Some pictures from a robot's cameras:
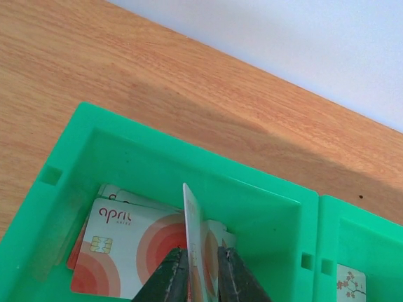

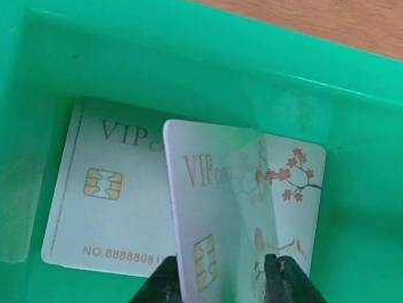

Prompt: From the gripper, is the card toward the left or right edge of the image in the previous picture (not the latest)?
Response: left

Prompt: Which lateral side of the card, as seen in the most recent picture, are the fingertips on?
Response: right

